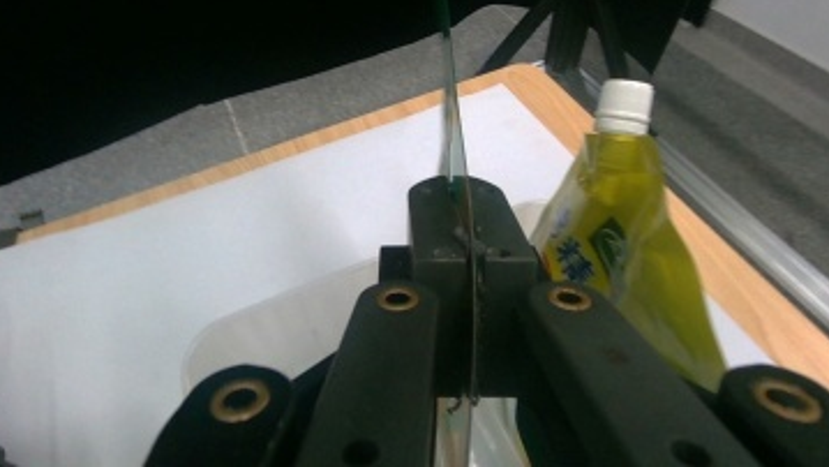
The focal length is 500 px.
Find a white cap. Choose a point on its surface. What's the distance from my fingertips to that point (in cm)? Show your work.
Where the fingertips would meet: at (447, 227), depth ≈ 11.2 cm
White cap: at (624, 107), depth ≈ 19.5 cm
Ahead = object depth - fingertip depth = 19.5 - 11.2 = 8.3 cm
Right of the fingertips ≈ 7.6 cm
Down from the fingertips ≈ -4.1 cm
Total distance = sqrt(ahead^2 + right^2 + down^2) = sqrt(8.3^2 + 7.6^2 + (-4.1)^2) = 12.0 cm
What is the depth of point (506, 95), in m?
0.511
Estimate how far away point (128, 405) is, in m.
0.330
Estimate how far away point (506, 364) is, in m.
0.082
